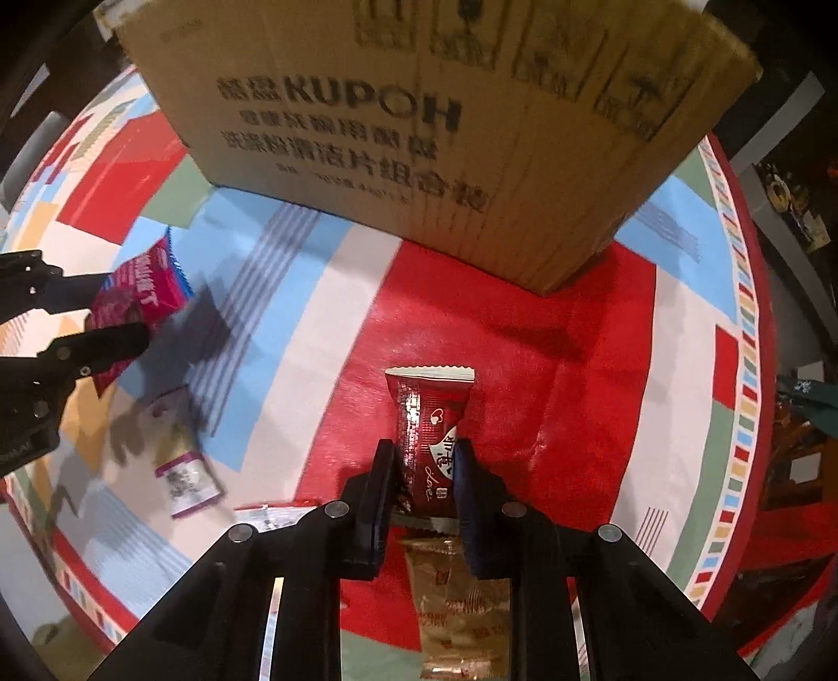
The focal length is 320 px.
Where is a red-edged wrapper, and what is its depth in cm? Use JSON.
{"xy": [429, 396], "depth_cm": 11.5}
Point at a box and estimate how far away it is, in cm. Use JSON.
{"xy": [498, 135], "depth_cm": 7.5}
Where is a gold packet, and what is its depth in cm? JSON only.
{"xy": [464, 613], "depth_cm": 9.4}
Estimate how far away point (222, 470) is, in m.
0.133
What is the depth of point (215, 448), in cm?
13.5
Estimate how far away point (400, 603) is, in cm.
12.4
